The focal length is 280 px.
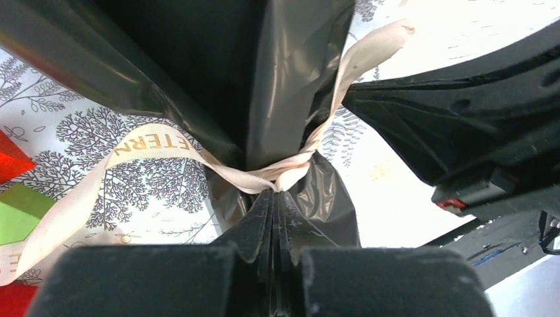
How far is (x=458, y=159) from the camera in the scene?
148 mm

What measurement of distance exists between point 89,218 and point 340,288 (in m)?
0.22

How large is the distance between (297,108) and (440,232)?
0.943ft

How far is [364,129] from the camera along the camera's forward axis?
0.823 ft

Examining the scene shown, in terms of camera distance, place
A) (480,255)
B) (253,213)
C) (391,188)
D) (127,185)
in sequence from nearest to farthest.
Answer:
1. (253,213)
2. (127,185)
3. (391,188)
4. (480,255)

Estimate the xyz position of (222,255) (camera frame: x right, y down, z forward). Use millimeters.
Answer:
(-7, 11, 33)

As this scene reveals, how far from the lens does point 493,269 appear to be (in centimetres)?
39.2

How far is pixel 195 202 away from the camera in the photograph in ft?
0.72

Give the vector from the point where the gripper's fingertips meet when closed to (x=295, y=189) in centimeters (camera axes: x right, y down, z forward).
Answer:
(1.0, -0.3, 1.1)

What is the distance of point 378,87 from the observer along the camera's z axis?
0.17 metres

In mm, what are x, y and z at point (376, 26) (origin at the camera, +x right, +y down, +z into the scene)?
(75, -107, 223)

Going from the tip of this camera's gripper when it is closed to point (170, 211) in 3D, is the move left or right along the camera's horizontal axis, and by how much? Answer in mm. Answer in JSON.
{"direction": "left", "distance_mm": 83}

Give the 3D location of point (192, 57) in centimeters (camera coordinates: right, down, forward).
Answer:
(-5.6, -6.5, 17.8)

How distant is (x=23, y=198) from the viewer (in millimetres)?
170

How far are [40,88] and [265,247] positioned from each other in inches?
7.02

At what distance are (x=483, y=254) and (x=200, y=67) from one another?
418 millimetres

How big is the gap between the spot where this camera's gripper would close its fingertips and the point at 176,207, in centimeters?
10.5

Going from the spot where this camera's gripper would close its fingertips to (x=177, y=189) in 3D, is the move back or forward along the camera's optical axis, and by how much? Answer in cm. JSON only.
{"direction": "forward", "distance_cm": 6.3}

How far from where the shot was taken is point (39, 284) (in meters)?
0.20

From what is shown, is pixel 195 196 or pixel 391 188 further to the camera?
pixel 391 188

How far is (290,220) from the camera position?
99 mm

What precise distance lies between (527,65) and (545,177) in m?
0.05

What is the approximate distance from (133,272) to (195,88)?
0.17m

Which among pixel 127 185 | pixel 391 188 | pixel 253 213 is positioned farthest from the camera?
pixel 391 188

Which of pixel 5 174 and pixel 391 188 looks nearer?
pixel 5 174

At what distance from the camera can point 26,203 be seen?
0.17 meters
